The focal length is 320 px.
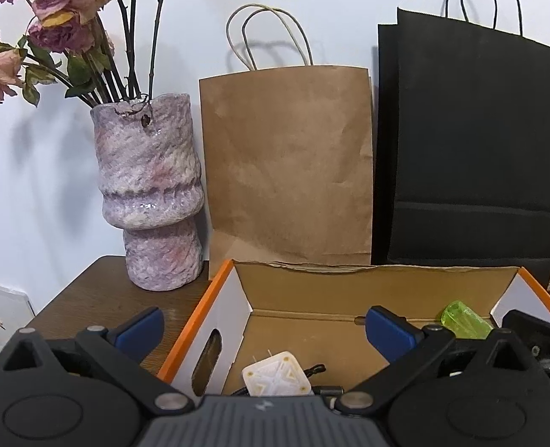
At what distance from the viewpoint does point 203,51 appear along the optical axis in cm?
38.0

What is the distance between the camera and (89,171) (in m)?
0.468

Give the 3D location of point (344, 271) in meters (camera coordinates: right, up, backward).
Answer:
(0.070, -0.048, -0.310)

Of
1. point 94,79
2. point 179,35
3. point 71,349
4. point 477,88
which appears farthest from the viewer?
point 179,35

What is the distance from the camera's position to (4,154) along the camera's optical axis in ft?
1.568

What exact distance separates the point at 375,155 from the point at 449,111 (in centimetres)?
11.8

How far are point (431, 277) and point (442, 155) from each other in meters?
0.127

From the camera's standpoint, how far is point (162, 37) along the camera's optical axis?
376 millimetres

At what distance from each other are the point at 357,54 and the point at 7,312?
1.053m

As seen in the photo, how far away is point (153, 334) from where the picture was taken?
0.122 m

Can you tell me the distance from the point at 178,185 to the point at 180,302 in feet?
0.473

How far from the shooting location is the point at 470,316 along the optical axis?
0.897ft

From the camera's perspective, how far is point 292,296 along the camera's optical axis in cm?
33.2

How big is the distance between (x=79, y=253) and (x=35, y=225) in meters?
0.133

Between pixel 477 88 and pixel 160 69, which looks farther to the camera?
pixel 160 69

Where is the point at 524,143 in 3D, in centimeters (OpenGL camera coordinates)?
(28.0, 9.0, -26.4)

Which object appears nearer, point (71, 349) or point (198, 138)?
point (71, 349)

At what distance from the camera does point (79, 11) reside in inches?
7.72

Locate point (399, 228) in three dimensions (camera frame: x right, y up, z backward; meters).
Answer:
(0.132, -0.005, -0.318)

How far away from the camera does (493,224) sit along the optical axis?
0.992 feet

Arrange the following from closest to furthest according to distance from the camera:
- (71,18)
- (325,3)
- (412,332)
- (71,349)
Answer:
1. (71,349)
2. (412,332)
3. (71,18)
4. (325,3)

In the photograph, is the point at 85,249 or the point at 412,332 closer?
the point at 412,332

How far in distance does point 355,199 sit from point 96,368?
12.84 inches
